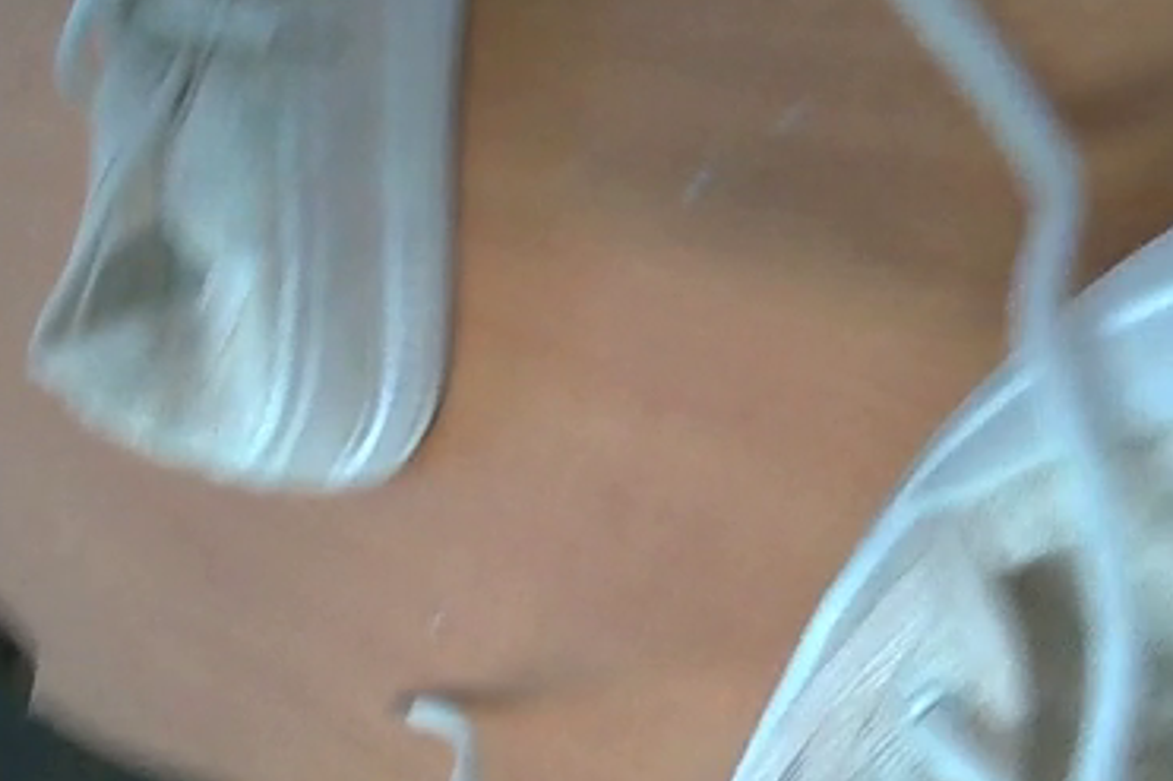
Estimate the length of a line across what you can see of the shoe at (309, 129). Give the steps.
Physical size ≈ 8.9 cm
Edges: (93, 115), (449, 138)
Size in pixels = √((449 − 93)² + (138 − 115)²) = 357 px
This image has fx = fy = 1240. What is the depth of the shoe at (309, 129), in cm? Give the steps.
Depth = focal length × physical size ÷ size in pixels = 1240 × 8.9 ÷ 357 = 30.9 cm
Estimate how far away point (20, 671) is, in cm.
20.3
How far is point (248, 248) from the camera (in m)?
0.28
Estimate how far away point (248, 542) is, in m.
0.40
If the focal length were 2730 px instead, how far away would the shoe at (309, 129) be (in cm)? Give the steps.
Depth = focal length × physical size ÷ size in pixels = 2730 × 8.9 ÷ 357 = 68.1 cm
